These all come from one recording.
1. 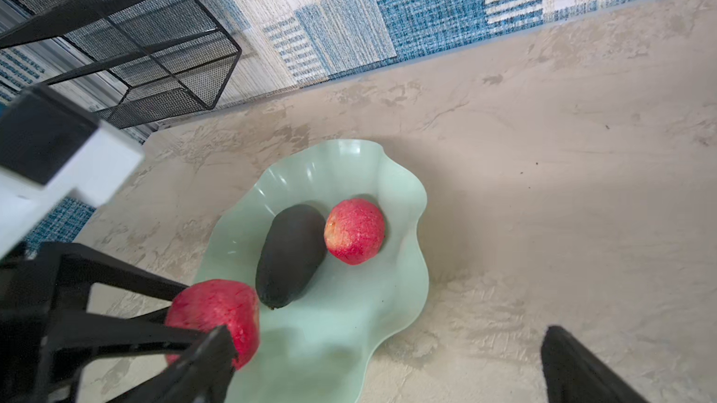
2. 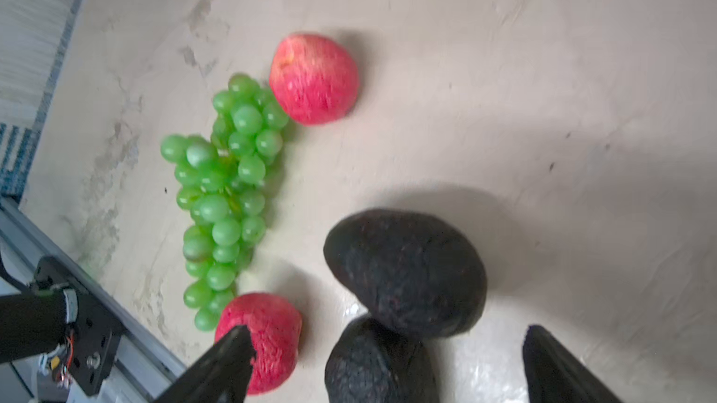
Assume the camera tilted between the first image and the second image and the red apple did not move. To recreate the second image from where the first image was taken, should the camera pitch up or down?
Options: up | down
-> down
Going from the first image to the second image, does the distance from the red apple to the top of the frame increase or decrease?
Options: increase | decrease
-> decrease
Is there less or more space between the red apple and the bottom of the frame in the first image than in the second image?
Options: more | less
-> less
